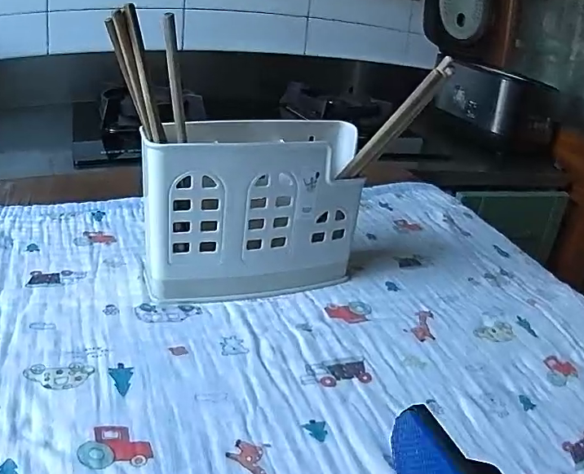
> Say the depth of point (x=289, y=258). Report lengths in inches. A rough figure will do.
18
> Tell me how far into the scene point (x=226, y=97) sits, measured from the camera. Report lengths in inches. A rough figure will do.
48
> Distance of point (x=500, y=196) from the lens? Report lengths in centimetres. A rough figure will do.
100
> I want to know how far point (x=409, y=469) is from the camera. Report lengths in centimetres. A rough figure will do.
11
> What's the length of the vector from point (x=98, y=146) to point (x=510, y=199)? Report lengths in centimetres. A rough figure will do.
83
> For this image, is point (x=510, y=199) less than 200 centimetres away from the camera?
yes
